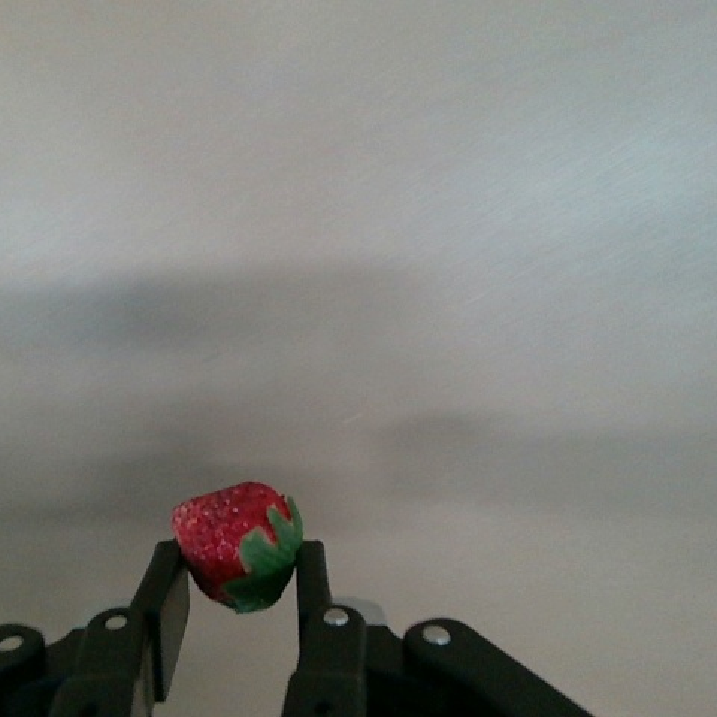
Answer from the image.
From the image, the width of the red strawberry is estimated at 1.2 inches.
